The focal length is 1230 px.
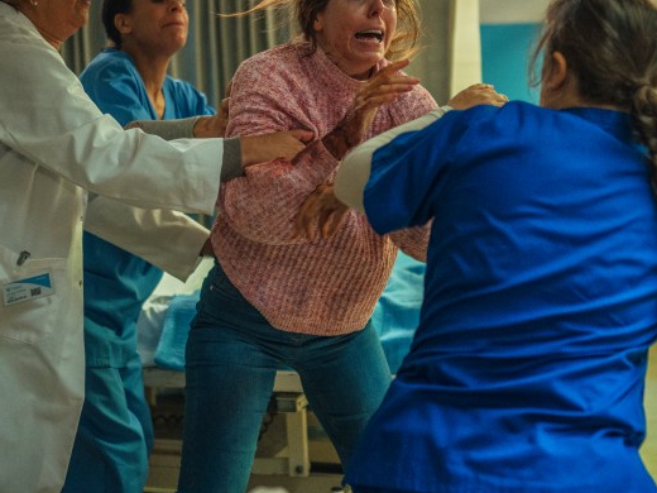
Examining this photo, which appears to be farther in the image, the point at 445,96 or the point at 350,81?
the point at 445,96

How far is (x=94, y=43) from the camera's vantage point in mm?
5693

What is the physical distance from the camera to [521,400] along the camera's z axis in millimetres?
1478

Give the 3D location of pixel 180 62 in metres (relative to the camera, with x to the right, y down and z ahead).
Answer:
(-0.69, -0.85, 5.70)

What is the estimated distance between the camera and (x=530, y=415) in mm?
1473

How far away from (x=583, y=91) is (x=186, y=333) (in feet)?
5.80

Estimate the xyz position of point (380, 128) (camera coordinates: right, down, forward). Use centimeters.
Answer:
(9, -21, 222)

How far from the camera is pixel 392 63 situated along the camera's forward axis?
2.09 meters

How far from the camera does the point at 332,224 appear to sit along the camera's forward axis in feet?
6.57

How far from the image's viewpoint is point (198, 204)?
2013mm

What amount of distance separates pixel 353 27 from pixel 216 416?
736mm

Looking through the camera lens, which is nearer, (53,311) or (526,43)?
(53,311)

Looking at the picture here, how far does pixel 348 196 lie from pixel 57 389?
739 mm

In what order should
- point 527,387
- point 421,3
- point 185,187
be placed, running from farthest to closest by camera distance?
point 421,3 > point 185,187 > point 527,387

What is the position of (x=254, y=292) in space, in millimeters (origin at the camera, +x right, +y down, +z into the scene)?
(-131, 82, 2173)

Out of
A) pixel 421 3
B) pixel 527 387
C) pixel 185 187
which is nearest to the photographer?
pixel 527 387

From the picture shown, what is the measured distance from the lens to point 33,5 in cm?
221

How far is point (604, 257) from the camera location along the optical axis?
1.51m

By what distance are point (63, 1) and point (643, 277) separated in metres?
1.21

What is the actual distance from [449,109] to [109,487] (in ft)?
4.63

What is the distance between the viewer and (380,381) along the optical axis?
7.67ft

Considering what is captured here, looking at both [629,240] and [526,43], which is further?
[526,43]

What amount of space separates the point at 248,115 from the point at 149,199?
0.76 ft
